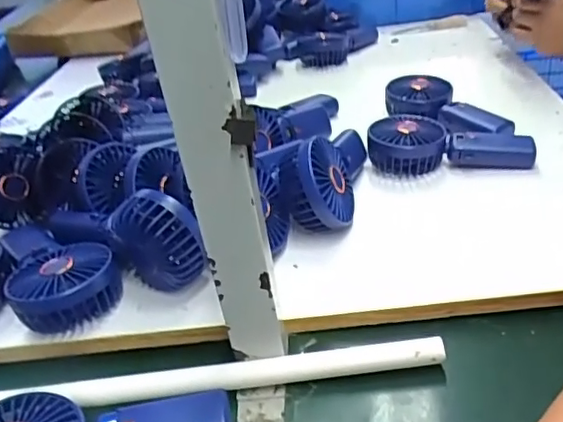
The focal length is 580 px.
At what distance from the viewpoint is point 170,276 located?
0.50 meters

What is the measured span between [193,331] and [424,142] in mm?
318

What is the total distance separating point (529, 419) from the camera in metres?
0.38

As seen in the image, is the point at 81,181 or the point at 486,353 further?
the point at 81,181

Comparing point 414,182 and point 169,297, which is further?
point 414,182

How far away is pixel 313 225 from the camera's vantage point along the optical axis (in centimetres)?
53.7

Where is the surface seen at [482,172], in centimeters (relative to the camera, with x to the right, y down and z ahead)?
(21.7, -4.1, 61.2)

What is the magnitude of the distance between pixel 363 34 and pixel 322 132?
1.257 ft

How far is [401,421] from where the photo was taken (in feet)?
1.28

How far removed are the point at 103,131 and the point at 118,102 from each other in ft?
0.52

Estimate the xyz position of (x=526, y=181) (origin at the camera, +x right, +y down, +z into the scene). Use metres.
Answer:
(0.259, -0.031, 0.596)

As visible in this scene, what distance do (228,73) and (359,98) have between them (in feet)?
2.32

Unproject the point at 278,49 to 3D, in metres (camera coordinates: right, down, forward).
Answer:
(-0.002, -0.261, 0.972)

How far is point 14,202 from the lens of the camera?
24.43 inches

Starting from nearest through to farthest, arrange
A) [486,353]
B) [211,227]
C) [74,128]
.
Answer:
[211,227] < [486,353] < [74,128]

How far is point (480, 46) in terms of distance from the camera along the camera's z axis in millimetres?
996

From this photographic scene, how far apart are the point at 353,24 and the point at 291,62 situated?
0.502 ft

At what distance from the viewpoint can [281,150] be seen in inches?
24.43

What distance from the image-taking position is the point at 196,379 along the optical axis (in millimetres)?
431

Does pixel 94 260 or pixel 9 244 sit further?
pixel 9 244

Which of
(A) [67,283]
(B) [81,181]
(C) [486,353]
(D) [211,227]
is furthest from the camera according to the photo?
(B) [81,181]

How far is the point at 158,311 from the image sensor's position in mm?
500

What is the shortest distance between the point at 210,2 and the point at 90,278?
10.19 inches
